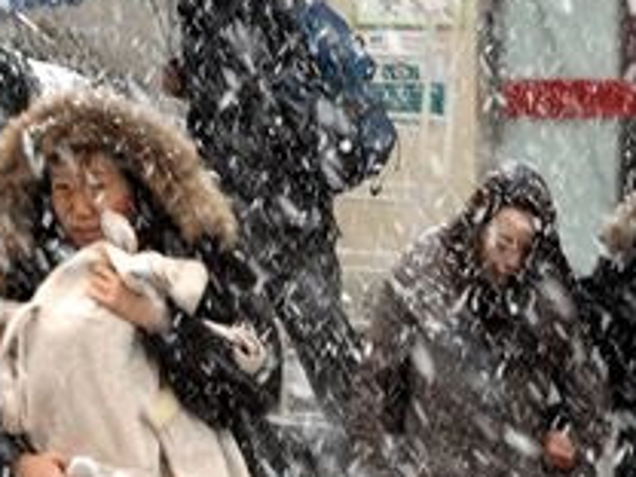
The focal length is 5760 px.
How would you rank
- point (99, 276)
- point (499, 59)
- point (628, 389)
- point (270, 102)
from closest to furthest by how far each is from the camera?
point (99, 276)
point (628, 389)
point (270, 102)
point (499, 59)

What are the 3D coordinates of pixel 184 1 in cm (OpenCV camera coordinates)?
(-44, -79, 1914)

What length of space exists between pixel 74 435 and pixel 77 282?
0.27 m

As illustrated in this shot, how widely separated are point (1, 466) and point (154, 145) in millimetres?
650

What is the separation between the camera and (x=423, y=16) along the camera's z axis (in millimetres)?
26979

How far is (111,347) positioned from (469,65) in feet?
57.0

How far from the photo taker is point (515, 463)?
13592mm

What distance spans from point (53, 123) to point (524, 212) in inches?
146

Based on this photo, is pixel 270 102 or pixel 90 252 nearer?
pixel 90 252

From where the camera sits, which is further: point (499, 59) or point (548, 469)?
point (499, 59)

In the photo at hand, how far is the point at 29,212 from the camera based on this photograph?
10.2m

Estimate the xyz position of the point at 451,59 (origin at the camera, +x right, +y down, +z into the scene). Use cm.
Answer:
(63, -84, 2707)

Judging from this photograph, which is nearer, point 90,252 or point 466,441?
point 90,252

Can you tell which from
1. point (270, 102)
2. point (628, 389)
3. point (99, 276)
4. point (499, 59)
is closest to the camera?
point (99, 276)

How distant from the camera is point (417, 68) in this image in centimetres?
2700

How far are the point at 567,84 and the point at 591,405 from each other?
46.0 ft

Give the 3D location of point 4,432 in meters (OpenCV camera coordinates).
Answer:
(-0.54, 0.33, 9.88)

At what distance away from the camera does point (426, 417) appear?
13.7 metres

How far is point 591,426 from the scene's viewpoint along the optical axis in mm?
13588

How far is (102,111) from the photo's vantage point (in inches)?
397

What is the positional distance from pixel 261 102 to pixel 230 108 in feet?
0.56

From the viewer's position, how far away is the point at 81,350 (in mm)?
9816

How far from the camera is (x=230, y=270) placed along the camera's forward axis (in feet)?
33.7
